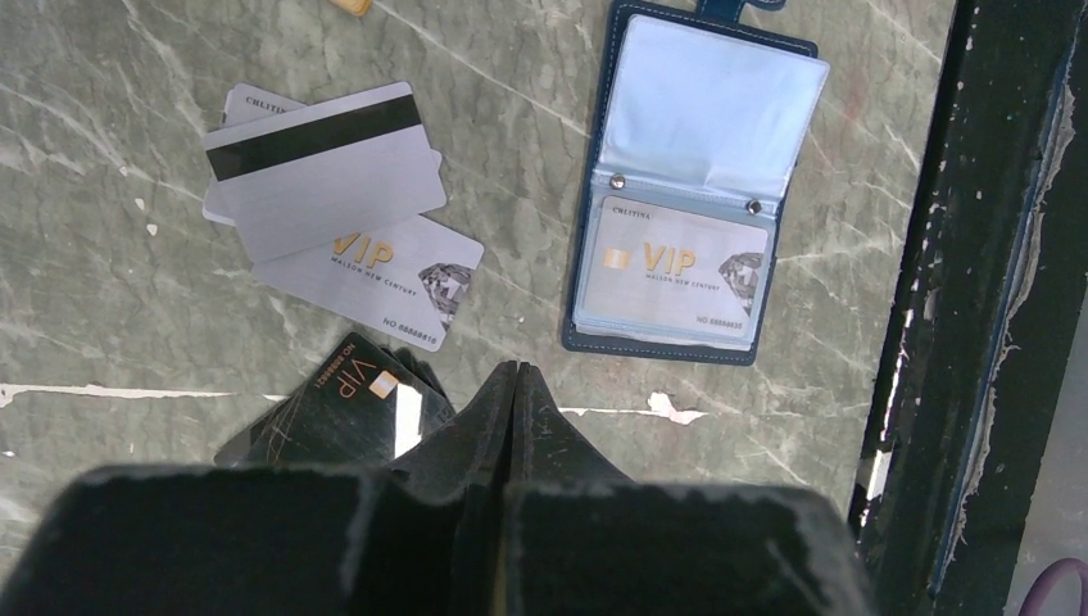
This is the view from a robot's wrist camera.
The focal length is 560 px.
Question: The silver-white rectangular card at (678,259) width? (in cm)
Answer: ~5 centimeters.

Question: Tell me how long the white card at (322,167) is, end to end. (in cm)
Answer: ~9 centimeters.

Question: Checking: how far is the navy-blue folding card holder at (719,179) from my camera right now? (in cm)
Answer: ~26 centimeters.

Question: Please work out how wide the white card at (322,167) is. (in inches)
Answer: ~2 inches.

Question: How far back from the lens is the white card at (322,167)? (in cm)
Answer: ~23 centimeters.

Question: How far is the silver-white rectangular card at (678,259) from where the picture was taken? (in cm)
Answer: ~26 centimeters.

